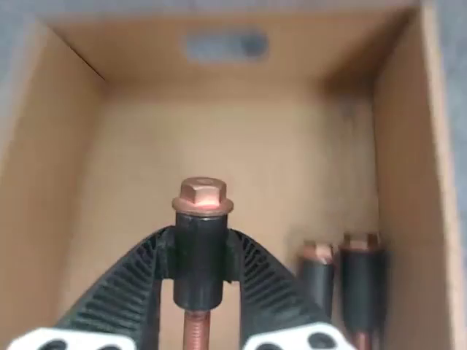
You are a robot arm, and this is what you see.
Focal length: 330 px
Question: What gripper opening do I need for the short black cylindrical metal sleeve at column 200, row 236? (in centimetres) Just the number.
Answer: 1.7

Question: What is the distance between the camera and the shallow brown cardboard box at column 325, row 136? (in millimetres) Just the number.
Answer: 194

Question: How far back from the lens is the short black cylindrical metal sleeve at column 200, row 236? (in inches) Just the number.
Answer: 4.4

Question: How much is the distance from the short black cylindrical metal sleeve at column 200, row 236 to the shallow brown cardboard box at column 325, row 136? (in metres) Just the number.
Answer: 0.113

